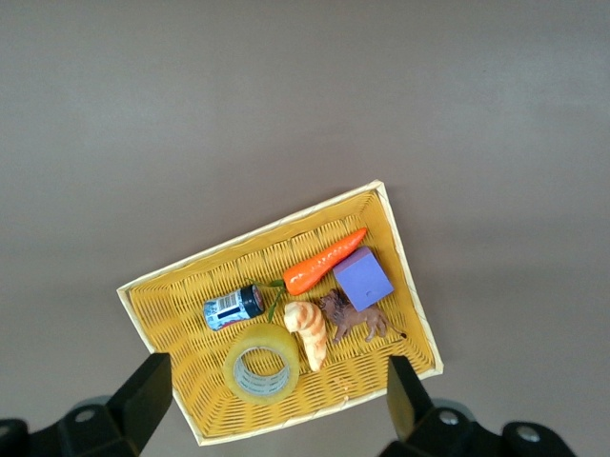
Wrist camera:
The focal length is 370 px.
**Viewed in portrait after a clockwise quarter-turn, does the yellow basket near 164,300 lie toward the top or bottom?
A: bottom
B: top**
B

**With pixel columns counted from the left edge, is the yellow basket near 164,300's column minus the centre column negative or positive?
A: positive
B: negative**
B

